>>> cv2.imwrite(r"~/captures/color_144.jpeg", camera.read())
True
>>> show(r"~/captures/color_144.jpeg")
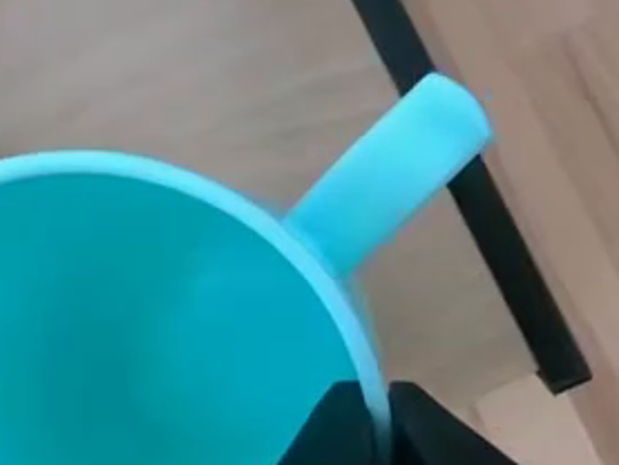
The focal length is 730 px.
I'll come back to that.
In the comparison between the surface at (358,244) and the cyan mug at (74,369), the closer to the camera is the surface at (358,244).
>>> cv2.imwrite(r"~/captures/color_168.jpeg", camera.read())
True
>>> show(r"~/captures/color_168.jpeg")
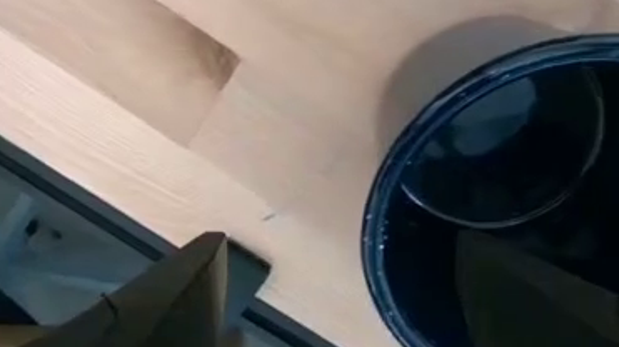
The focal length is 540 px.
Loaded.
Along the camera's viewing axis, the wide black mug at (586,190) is 8.3 in out.
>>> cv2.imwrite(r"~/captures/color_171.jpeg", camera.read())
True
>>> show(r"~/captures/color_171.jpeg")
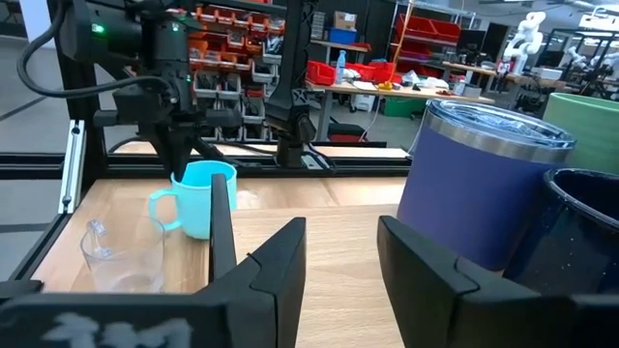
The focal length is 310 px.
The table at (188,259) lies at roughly 16.0 in from the camera.
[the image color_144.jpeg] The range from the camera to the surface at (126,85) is 9.3 in.
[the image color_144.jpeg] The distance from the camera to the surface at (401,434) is 3.4 in.
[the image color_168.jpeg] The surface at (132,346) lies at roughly 2.4 in from the camera.
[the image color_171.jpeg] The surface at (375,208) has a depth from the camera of 11.9 in.
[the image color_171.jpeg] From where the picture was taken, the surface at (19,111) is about 114.6 in away.
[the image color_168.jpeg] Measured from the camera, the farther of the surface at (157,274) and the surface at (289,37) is the surface at (289,37).
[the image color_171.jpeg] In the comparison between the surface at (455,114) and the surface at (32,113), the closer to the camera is the surface at (455,114).
